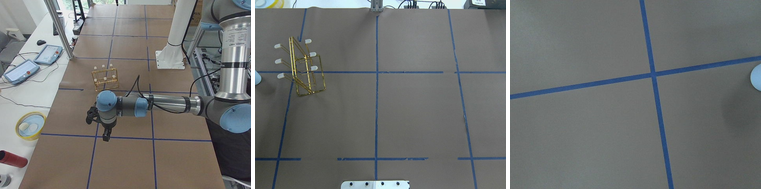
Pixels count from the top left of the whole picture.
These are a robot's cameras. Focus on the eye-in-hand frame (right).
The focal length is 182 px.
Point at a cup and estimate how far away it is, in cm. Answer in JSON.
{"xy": [757, 77], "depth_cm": 36.0}
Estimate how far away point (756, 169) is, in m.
0.378
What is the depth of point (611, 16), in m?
0.395
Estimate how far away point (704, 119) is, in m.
0.383
